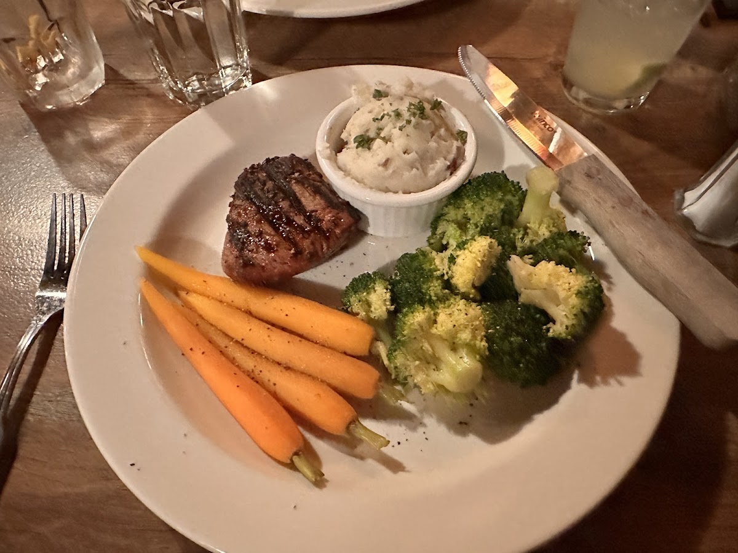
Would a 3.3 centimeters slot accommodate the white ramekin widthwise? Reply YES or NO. NO.
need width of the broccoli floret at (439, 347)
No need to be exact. 5 centimeters.
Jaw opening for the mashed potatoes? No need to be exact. 6 centimeters.
